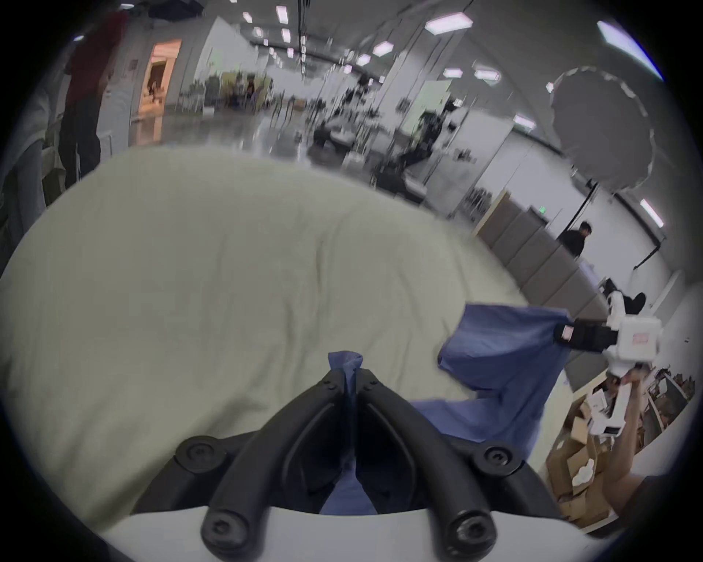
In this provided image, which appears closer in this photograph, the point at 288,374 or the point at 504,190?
the point at 288,374

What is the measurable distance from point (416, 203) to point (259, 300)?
2.628 m

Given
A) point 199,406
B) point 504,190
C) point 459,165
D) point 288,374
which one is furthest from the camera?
point 459,165

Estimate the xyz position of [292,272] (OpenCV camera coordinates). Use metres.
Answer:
(-0.097, -0.015, 0.333)

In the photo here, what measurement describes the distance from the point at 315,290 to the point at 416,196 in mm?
2477

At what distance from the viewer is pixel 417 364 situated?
310 millimetres

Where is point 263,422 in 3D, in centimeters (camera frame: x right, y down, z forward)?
(-9.1, 14.5, 17.0)

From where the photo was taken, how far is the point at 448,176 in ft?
8.934

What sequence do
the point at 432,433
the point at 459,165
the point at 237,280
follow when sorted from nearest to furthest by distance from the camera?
1. the point at 432,433
2. the point at 237,280
3. the point at 459,165

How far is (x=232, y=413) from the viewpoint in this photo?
0.531 feet

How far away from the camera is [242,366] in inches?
7.95

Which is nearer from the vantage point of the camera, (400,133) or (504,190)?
(504,190)

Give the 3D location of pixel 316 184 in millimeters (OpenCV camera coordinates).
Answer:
(-119, -332, 653)

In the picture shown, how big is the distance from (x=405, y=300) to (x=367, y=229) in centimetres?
24.6

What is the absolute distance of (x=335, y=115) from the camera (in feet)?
9.754

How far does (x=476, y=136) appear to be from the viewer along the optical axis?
84.52 inches

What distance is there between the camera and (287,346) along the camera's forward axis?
0.804 ft

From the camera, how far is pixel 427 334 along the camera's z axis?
368mm

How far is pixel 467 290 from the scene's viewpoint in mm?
578

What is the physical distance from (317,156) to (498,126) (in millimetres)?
2697

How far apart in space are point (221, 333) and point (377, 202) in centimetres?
71.8

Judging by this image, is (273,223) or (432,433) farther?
(273,223)

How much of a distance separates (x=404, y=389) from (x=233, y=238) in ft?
1.231
